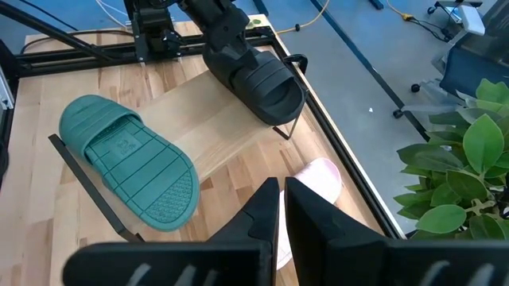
Q: camera to the pink slide located at (319, 175) distance pls
In cm, please. Number only.
A: 55.6
Q: I'm wondering whether the green slide located at (145, 169) is less wide than 5 centimeters.
A: No.
Q: Distance of the green slide located at (145, 169) from the lens? In cm, please. Number only.
A: 35.4
